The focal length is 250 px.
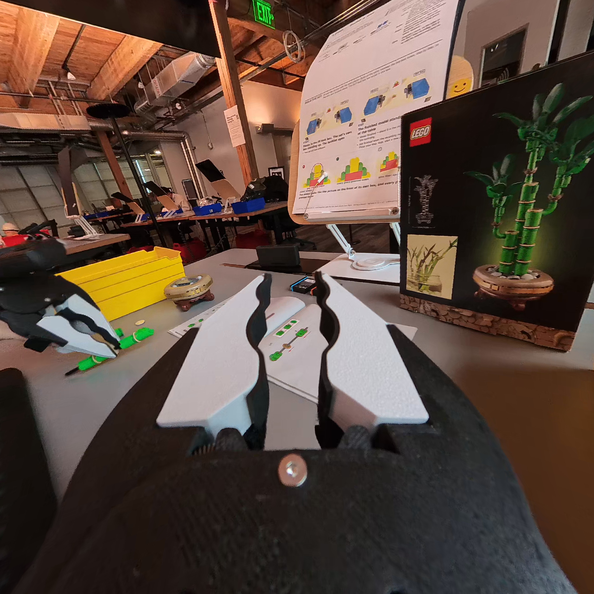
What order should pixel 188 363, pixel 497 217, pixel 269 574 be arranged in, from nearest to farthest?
pixel 269 574 → pixel 188 363 → pixel 497 217

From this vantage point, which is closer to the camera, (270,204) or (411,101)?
(411,101)

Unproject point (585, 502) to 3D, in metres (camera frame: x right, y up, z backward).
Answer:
(0.182, -0.130, -0.157)

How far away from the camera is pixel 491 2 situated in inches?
110.53

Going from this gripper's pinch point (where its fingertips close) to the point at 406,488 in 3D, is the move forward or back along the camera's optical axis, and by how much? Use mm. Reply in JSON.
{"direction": "back", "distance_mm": 106}

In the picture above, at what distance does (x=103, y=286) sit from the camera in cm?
52.4

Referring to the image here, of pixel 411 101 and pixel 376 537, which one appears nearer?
pixel 376 537

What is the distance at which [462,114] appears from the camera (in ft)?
0.844

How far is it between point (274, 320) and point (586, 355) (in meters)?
0.372

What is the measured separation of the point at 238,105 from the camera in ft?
10.695

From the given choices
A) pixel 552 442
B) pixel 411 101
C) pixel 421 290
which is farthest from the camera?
pixel 411 101

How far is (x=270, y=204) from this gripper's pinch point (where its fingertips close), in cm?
297.6

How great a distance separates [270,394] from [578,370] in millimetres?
310

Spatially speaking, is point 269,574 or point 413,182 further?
point 413,182

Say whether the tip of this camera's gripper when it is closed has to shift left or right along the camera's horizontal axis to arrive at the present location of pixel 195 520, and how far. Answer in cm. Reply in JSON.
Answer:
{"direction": "left", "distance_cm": 1.6}

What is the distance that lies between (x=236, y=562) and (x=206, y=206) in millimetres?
3359

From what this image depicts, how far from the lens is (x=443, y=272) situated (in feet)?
1.076

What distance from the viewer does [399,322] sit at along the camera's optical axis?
36.7 cm

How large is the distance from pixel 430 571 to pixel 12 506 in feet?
1.028

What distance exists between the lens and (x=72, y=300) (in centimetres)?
35.7

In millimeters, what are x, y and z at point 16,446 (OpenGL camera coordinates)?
(-282, -150, -250)

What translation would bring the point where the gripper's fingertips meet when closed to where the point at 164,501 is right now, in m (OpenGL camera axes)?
(-0.023, -0.051, 0.107)

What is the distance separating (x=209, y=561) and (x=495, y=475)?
0.189 feet

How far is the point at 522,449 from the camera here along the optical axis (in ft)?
0.625

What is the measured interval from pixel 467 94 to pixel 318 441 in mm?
365

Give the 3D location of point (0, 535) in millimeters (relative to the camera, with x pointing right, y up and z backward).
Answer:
(-211, -170, -177)

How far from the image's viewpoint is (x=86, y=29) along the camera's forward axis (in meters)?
3.694
